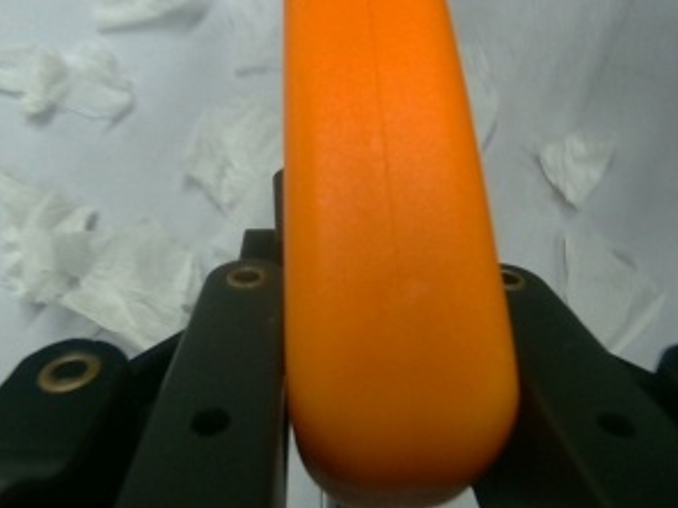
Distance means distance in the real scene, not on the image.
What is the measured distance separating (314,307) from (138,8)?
24.4 centimetres

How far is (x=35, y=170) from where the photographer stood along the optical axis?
214 mm

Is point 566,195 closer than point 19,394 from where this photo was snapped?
No

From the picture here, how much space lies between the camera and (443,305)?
0.065 meters

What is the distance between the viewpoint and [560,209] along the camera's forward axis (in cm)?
21.9

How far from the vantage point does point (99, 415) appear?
5.7 cm

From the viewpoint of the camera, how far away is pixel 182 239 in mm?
204

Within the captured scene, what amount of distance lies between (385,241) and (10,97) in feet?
0.785

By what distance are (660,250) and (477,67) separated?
117mm

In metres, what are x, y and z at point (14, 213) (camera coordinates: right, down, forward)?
(-0.138, -0.017, 0.203)

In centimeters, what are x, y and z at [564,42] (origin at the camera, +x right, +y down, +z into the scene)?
(11.4, -10.8, 25.6)

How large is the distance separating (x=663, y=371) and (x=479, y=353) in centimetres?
2.7

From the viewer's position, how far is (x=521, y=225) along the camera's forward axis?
216 mm

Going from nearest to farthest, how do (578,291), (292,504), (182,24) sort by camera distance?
(292,504) < (578,291) < (182,24)

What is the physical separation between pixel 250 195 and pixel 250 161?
0.68 inches

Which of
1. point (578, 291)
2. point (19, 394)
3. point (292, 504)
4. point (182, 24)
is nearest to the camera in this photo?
point (19, 394)

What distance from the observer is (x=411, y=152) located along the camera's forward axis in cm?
7.3

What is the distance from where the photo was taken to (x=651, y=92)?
0.809ft

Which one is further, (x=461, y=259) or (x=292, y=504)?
(x=292, y=504)

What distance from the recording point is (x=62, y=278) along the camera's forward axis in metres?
0.180

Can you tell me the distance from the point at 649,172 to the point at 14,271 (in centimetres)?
27.7

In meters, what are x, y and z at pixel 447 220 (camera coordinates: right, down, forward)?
(0.015, -0.005, 0.069)

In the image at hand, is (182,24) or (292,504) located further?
(182,24)
